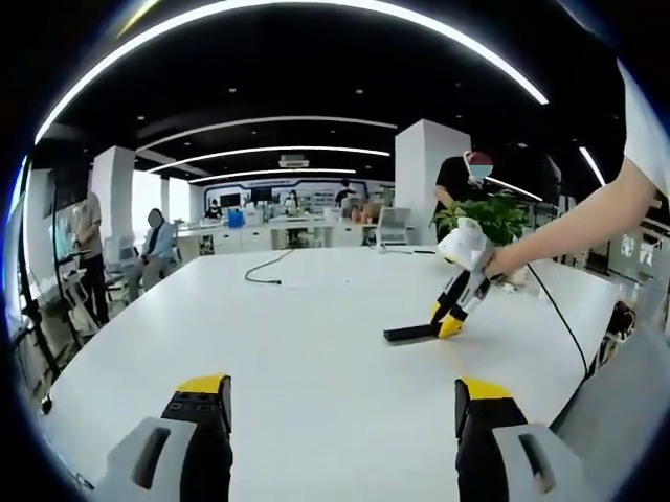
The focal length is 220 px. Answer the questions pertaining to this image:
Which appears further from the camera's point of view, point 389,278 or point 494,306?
point 389,278

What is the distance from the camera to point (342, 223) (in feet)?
9.314

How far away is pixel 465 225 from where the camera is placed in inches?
11.29

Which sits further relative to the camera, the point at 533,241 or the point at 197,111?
the point at 197,111

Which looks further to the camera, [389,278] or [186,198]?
[186,198]

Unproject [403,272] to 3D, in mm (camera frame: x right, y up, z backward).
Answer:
(196, -8, -740)

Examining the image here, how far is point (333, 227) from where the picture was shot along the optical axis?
108.87 inches

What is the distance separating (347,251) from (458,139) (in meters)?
3.034

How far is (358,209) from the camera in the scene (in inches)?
120.74

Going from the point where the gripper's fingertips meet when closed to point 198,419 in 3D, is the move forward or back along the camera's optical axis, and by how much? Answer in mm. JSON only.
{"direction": "back", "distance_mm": 69}

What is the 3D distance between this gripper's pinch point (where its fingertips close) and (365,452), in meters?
0.134

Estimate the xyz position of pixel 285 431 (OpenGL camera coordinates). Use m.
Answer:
(-0.064, -0.171, -0.183)

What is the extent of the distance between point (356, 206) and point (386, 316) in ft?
10.022

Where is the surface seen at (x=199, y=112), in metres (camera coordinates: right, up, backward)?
(-2.077, 2.239, -2.009)

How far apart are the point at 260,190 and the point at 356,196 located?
8.014 feet

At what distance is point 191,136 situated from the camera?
270.7cm

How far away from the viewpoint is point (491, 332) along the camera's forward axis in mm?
355

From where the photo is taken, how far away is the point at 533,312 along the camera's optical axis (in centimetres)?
40.8

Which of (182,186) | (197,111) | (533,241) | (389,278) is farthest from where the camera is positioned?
(182,186)

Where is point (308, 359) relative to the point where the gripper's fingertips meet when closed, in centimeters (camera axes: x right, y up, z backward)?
(-5.4, -8.3, -18.6)

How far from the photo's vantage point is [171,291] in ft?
1.750

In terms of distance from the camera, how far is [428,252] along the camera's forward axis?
1071 mm

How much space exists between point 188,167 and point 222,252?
3.689 metres

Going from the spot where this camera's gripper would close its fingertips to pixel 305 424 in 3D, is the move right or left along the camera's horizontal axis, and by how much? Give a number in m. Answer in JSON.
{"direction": "left", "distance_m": 0.042}

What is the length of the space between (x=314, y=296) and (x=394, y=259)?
0.483 metres

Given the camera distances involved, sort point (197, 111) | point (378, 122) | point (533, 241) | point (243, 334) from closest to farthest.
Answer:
point (533, 241) < point (243, 334) < point (197, 111) < point (378, 122)

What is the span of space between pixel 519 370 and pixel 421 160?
127.00 inches
